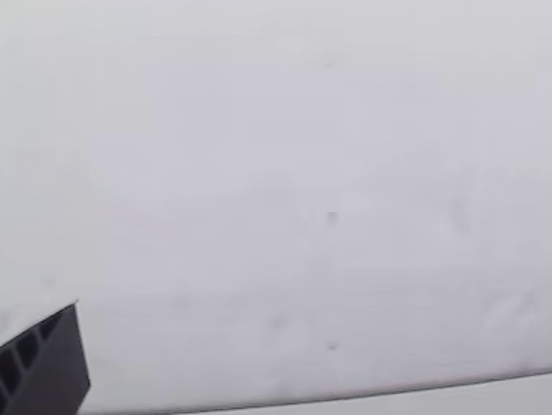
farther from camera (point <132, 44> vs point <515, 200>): point <515, 200>
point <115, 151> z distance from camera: 28 in
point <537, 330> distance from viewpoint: 33 in
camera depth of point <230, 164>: 29 in
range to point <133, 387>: 32 in
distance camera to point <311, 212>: 30 in
